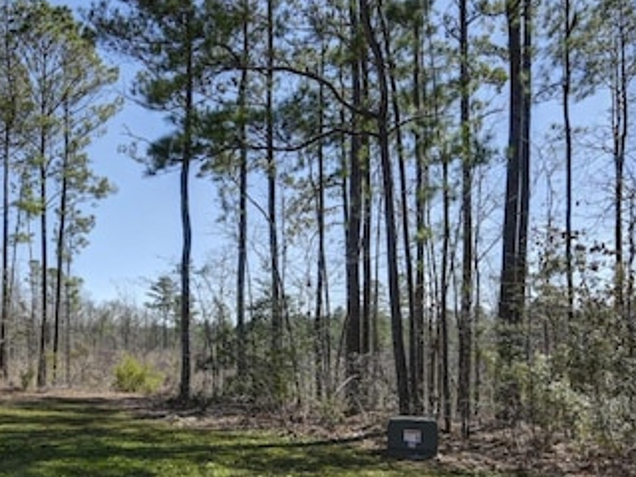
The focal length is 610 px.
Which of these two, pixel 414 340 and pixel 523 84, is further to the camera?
pixel 523 84

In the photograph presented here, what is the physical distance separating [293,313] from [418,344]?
264cm

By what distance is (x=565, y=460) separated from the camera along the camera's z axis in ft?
19.3

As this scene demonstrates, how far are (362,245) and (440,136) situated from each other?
388 centimetres

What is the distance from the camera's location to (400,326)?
700 centimetres

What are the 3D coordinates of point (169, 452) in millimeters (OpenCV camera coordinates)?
(-1349, 1953, 5323)

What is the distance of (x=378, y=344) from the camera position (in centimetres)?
1250

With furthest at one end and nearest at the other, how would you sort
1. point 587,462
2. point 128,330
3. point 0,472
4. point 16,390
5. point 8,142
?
point 128,330
point 8,142
point 16,390
point 587,462
point 0,472

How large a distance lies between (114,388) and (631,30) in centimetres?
1103

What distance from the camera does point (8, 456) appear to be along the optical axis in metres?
4.66

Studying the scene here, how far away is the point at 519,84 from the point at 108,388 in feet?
31.5

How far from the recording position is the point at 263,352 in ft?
28.9

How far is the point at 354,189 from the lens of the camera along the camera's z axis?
8886mm

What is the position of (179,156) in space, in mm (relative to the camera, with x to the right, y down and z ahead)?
(-1655, -968, 7215)

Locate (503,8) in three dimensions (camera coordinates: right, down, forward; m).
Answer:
(2.31, -2.94, 8.93)

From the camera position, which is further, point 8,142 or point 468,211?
point 8,142

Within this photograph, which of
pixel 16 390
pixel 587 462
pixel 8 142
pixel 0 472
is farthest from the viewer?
pixel 8 142

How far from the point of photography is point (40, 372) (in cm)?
1278

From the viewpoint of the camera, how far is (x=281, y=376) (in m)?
8.13

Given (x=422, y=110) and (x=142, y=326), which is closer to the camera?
(x=422, y=110)

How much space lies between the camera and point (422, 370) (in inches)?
310

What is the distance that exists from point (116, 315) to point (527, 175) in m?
27.7

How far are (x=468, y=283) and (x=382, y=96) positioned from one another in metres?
2.76
